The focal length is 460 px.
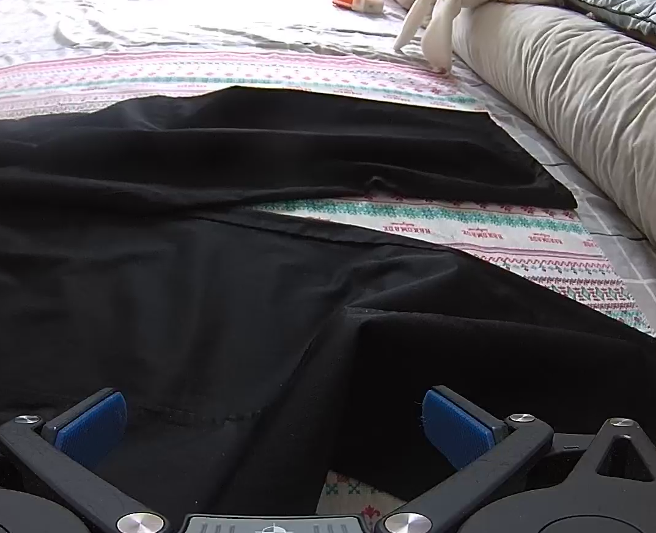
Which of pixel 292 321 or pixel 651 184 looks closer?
pixel 292 321

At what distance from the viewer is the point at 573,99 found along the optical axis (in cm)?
46.6

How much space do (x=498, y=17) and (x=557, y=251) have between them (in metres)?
0.476

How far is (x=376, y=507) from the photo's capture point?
18.7 centimetres

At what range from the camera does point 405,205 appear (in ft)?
1.262

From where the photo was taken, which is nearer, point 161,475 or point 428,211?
point 161,475

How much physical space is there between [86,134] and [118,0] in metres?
1.076

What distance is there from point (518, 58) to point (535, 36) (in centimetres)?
4.5

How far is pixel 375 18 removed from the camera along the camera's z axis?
105.0cm

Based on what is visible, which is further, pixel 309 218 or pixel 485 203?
pixel 485 203

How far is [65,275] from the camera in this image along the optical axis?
25.8 centimetres

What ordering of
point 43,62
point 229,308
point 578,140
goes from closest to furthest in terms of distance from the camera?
1. point 229,308
2. point 578,140
3. point 43,62

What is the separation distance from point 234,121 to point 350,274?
231 millimetres

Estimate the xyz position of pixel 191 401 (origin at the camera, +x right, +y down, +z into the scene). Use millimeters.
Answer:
(-67, 67, 213)

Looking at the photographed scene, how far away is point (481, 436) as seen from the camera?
3.75 inches

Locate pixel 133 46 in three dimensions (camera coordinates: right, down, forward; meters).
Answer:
(-0.331, -0.394, 0.686)

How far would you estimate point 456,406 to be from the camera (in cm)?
11.2

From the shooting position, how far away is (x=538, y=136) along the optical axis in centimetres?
56.5

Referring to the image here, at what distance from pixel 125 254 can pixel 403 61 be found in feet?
2.078

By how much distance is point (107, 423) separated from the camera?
105 millimetres

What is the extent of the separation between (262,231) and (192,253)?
54 millimetres

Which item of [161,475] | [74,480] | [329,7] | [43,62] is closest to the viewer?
[74,480]

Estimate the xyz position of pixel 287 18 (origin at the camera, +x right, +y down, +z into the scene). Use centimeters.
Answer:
(-7.9, -55.8, 91.9)
